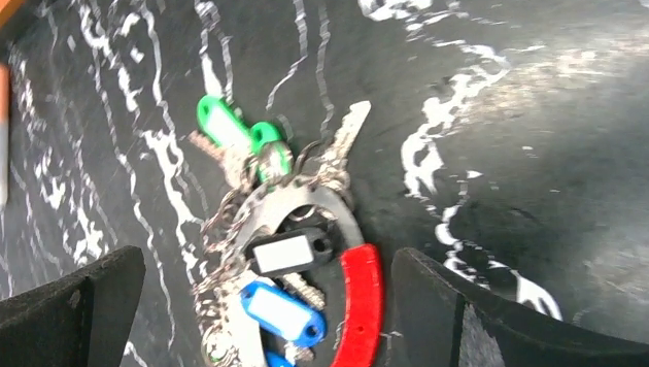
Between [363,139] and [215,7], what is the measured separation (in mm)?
112

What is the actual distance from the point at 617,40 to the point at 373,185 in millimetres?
104

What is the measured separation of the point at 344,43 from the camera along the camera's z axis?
0.210 m

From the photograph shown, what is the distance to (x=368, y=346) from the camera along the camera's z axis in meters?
0.211

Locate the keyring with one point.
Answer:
(359, 311)

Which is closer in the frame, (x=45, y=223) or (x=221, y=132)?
(x=221, y=132)

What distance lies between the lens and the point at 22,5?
1.033ft

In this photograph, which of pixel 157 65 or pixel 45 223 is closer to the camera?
pixel 157 65

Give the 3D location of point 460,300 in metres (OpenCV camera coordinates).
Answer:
(0.028, 0.025, 0.095)

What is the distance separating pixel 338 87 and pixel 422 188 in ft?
0.201

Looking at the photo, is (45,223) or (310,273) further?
(45,223)

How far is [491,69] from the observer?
183 millimetres

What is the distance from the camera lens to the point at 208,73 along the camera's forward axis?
24.9cm

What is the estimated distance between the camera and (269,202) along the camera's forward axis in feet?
0.769

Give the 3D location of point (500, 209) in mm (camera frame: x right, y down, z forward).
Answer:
(70, 11, 186)

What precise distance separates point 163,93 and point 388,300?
0.178 meters

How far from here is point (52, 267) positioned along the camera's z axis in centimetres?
34.5

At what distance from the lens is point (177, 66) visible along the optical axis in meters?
0.258
